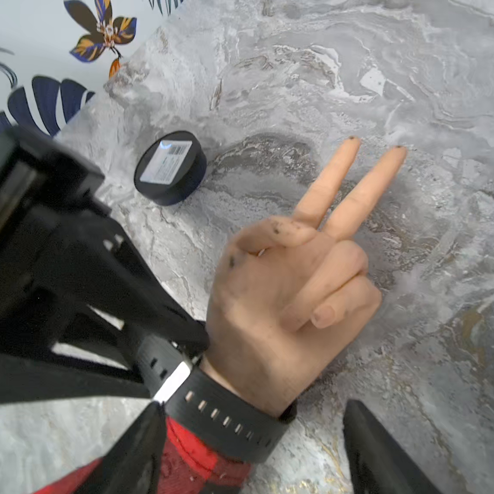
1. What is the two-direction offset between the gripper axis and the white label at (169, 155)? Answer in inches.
left 3.7; up 1.5
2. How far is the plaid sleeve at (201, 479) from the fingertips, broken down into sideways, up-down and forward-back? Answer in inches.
left 1.1; down 2.6; forward 0.7
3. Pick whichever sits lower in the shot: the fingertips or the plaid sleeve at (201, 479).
the plaid sleeve at (201, 479)
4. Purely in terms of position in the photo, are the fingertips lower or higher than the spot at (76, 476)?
higher
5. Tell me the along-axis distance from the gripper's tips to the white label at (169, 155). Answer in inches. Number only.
10.1
